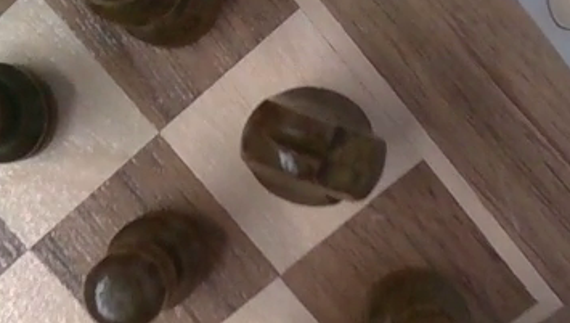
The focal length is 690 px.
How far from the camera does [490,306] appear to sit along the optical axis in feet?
0.373

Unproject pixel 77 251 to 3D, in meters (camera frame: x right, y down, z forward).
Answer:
(-0.035, 0.015, 0.115)

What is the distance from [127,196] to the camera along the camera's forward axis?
114 millimetres

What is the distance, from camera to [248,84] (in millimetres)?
112

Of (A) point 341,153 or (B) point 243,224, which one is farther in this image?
(B) point 243,224

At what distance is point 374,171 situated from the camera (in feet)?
0.258

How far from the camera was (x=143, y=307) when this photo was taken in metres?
0.088

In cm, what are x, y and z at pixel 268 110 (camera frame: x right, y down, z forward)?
(-0.2, -0.6, 7.9)

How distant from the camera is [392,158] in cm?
11.2

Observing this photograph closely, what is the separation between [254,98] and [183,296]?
34mm

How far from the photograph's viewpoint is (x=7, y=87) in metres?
0.103

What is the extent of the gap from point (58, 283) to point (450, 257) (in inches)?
2.60

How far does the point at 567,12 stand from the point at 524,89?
32mm

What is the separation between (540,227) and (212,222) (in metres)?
0.053

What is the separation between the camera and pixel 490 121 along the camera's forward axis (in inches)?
4.39

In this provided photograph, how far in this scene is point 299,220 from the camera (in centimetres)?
11.3

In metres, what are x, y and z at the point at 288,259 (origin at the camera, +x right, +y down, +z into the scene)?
(0.001, 0.016, 0.114)

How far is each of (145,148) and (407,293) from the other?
48 mm

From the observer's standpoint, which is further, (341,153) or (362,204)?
(362,204)

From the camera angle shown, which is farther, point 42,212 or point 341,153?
point 42,212

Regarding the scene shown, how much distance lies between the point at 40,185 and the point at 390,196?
0.058 m
